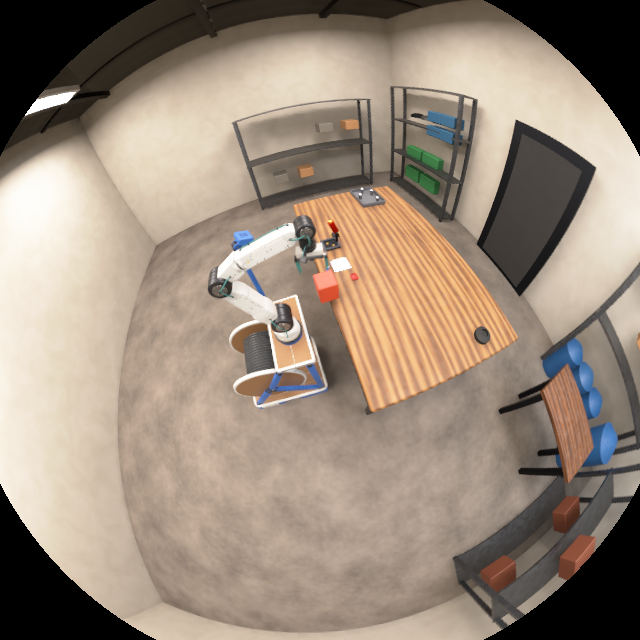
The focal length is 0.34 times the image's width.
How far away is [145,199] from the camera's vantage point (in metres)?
3.12

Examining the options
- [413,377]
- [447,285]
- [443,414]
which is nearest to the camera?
[413,377]

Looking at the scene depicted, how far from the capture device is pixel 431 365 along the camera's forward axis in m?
1.11

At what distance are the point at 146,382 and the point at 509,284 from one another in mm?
5295

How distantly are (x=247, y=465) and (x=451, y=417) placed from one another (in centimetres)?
197.6

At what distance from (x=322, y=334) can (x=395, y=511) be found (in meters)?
1.91

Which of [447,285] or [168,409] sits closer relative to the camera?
[447,285]

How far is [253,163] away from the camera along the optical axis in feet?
10.17

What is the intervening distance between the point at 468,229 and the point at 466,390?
273.0 cm

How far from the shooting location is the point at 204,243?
11.815 feet

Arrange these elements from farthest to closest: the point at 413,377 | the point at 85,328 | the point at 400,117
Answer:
the point at 400,117 → the point at 85,328 → the point at 413,377

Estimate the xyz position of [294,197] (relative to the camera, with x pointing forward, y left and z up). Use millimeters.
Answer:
(3826, 508, 2440)

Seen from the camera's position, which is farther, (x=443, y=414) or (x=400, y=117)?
(x=400, y=117)

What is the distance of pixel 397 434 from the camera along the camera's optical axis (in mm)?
1654

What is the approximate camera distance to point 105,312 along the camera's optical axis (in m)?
2.31

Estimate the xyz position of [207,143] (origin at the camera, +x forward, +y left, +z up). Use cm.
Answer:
(278.4, 216.4, 339.5)

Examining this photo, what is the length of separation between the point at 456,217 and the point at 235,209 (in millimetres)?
4483

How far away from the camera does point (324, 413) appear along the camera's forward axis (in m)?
1.85

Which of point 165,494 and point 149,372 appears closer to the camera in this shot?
point 165,494

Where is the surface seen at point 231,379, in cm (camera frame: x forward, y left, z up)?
(213.8, 95.1, -63.9)

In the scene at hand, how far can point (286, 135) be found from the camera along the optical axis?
3.16 metres

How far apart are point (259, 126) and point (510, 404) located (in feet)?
18.31

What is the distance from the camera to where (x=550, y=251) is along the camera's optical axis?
4.543 feet
